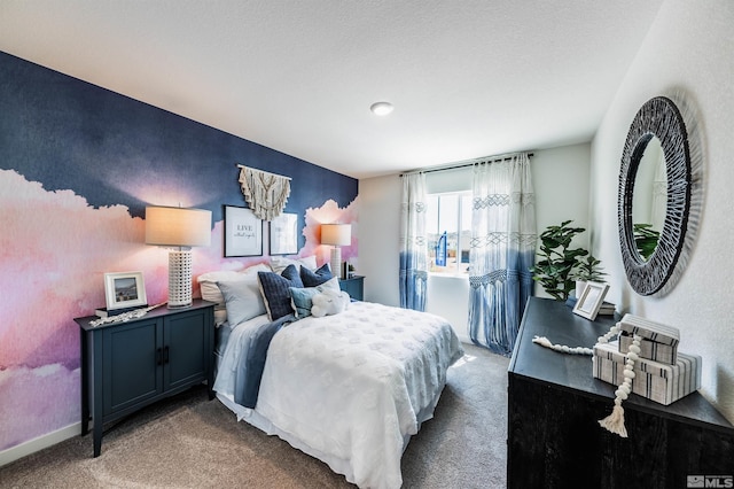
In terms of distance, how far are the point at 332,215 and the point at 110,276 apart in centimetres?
273

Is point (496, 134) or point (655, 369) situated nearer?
point (655, 369)

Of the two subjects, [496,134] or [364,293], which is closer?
[496,134]

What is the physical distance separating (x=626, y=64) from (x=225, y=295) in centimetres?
334

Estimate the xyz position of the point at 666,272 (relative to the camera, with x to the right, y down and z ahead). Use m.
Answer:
(1.18, 0.11, 1.08)

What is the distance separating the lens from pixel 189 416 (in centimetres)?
215

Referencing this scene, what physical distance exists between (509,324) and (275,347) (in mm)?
2762

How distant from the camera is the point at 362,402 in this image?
5.08 feet

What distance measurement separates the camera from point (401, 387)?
1627 millimetres

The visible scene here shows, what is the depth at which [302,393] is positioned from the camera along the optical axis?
70.7 inches

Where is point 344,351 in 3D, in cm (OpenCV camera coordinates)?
(-15, 71, 181)

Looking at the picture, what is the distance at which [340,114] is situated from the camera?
2.39m

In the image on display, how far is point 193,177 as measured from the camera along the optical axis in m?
2.62

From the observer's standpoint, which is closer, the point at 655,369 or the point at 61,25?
the point at 655,369

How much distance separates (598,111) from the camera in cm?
230

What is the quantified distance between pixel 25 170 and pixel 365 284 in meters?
3.87

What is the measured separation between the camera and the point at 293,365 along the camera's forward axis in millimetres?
1882

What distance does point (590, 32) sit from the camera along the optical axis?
145 centimetres

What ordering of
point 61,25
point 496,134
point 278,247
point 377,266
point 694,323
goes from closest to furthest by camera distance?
point 694,323 → point 61,25 → point 496,134 → point 278,247 → point 377,266

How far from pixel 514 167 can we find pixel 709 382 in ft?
9.84

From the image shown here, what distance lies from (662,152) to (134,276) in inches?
130

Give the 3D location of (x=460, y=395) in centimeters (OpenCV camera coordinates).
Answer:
(85, 138, 249)

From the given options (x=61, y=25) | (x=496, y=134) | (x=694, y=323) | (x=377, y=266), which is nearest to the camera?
(x=694, y=323)
